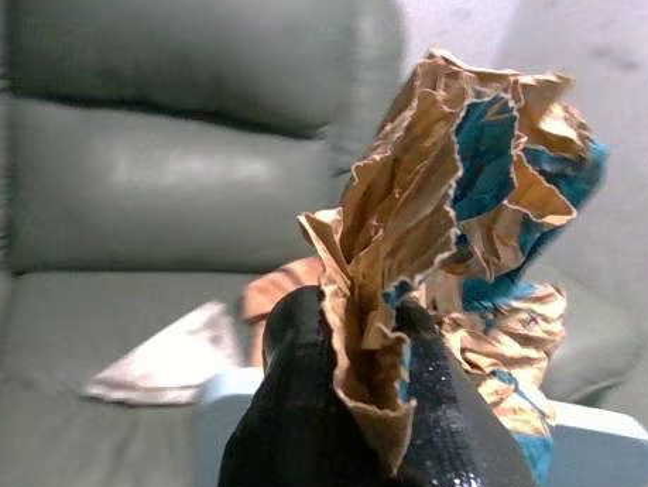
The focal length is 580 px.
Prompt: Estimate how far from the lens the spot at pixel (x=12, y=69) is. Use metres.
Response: About 0.848 m.

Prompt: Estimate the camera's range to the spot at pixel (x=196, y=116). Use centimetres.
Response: Its depth is about 94.4 cm.

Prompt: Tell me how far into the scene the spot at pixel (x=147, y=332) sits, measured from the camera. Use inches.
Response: Maybe 29.1 in.

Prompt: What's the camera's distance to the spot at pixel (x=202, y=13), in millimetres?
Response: 871 mm, roughly.

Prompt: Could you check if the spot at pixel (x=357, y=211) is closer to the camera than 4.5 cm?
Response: no

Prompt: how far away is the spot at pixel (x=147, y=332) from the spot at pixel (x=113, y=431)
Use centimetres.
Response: Straight line: 18.1 cm.

